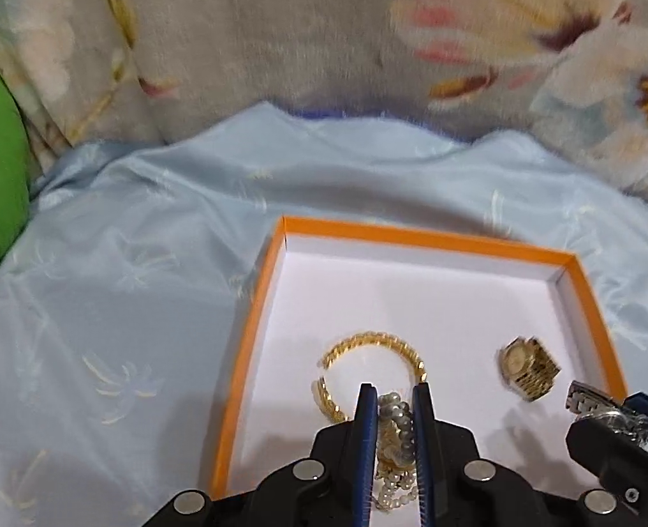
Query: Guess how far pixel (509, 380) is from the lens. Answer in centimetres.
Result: 19.9 cm
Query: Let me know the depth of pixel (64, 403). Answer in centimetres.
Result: 17.6 cm
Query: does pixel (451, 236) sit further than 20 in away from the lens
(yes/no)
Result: no
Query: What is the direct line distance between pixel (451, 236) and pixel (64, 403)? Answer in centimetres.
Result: 25.8 cm
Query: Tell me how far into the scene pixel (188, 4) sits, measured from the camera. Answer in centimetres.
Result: 24.3 cm
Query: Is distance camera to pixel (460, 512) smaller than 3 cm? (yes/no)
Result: no
